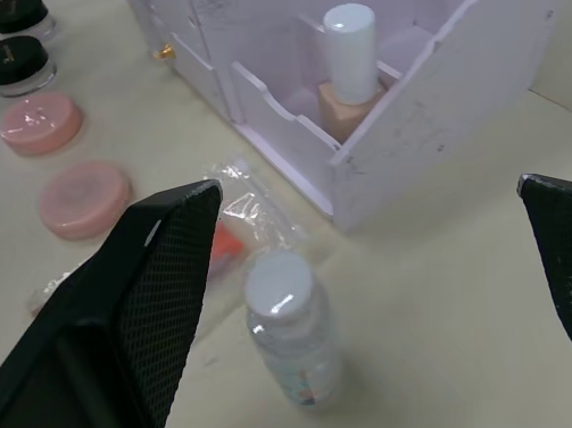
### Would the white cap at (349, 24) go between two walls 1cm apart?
no

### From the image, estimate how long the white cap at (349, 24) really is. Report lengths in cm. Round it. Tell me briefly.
The estimate for the length of the white cap at (349, 24) is 5cm.

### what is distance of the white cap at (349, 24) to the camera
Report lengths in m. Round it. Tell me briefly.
In this image, the depth of the white cap at (349, 24) is roughly 0.20m.

